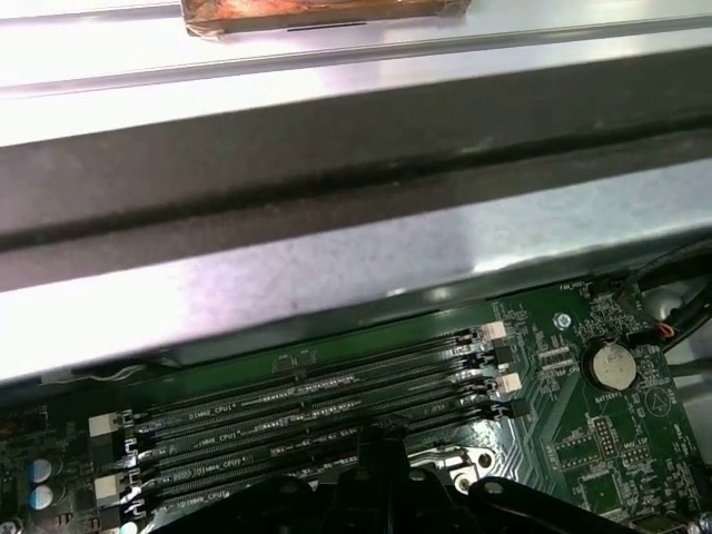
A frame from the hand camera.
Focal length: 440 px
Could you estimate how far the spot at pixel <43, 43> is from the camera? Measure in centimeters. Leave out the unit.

21.6

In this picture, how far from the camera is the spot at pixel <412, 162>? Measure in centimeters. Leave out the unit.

3.9

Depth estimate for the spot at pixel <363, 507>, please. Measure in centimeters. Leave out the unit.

9.3

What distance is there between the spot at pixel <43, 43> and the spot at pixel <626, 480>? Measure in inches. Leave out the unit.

13.3

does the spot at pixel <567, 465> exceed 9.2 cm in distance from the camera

yes

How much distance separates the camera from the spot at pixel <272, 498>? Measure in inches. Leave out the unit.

3.9

